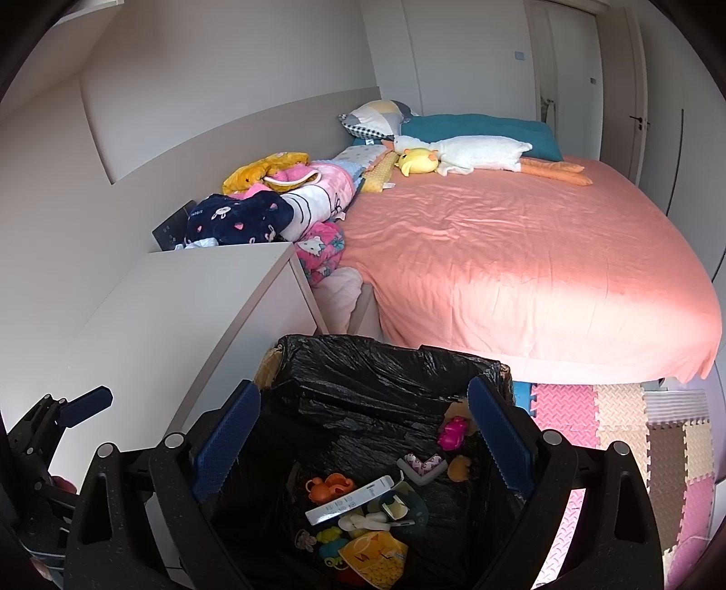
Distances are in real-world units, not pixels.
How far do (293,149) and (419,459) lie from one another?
1.275 metres

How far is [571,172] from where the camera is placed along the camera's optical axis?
3.287 ft

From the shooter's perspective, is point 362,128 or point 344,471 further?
point 362,128

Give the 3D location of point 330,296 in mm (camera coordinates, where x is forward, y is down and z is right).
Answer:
(721, -25, -87)

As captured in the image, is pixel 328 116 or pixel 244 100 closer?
pixel 244 100

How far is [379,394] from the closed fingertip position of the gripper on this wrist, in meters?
0.286

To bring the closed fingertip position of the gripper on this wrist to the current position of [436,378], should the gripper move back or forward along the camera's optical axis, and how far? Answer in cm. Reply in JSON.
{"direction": "forward", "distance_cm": 20.4}

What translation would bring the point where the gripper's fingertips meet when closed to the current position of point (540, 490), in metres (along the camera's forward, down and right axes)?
(-0.084, 0.007, 0.041)

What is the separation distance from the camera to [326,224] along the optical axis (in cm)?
83.5

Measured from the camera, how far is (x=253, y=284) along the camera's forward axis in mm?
345

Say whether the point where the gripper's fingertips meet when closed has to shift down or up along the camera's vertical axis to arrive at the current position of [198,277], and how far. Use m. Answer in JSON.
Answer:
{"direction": "up", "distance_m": 0.083}

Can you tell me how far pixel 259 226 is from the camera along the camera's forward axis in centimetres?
56.6

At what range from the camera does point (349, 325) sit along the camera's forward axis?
2.364 ft

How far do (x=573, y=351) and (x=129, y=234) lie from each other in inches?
51.35

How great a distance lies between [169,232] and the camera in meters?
0.620

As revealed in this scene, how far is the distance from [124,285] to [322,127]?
4.319ft

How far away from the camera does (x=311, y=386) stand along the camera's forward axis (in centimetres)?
40.1

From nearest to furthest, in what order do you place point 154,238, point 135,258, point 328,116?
1. point 135,258
2. point 154,238
3. point 328,116

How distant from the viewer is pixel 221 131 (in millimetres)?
714

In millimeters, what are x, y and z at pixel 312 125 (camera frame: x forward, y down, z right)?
(1223, -944, -266)

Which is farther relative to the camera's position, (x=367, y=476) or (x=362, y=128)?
(x=362, y=128)

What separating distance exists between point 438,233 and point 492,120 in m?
1.191

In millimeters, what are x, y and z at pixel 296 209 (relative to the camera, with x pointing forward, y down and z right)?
(708, -259, -181)

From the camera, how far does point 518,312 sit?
687 mm

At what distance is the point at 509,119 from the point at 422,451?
1.960m

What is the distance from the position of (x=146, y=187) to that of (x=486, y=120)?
1781 millimetres

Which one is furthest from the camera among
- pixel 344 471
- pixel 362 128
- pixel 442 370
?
pixel 362 128
